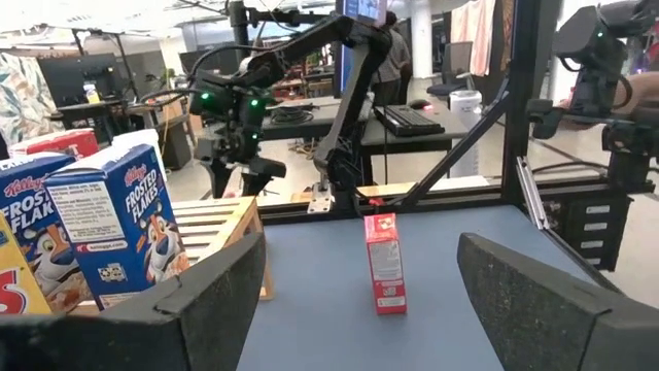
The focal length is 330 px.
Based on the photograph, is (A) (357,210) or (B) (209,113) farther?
(A) (357,210)

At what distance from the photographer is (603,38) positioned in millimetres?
522

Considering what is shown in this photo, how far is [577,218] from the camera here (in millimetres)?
696

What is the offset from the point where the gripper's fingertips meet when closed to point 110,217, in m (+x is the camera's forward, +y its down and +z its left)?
(0.109, 0.000, 0.157)

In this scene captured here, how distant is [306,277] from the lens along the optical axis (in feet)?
1.81

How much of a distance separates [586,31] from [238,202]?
1.976ft

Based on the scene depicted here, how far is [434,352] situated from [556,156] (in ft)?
11.14

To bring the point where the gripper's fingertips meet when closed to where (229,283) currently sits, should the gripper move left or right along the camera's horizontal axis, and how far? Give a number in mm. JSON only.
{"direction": "left", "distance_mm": 34}

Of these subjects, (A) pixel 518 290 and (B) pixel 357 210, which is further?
(B) pixel 357 210

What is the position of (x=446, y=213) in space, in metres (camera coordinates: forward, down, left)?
(0.701, 0.053, -0.240)

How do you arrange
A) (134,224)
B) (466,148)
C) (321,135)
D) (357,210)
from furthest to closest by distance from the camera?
1. (321,135)
2. (357,210)
3. (466,148)
4. (134,224)

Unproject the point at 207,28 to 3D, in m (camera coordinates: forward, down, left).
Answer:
(4.902, -2.373, 1.847)

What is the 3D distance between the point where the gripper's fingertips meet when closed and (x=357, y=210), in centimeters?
61.3

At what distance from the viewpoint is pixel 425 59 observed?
16.432 feet

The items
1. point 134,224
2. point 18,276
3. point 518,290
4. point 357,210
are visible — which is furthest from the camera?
point 357,210

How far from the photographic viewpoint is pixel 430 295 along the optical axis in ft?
1.57

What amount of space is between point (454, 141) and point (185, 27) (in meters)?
4.99

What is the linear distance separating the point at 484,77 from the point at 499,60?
31.1cm

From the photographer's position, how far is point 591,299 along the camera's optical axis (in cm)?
6.3

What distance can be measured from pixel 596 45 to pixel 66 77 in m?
4.62

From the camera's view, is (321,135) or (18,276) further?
(321,135)

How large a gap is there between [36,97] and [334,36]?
19.062ft

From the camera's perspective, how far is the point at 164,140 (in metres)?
4.06

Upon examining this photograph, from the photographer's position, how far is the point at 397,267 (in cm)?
42.1

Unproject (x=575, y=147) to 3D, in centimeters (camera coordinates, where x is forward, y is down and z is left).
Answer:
(321.5, -39.8, -236.5)

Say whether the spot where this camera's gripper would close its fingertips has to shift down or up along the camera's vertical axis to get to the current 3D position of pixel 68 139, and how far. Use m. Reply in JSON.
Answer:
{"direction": "up", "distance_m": 0.073}

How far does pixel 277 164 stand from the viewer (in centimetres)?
58.4
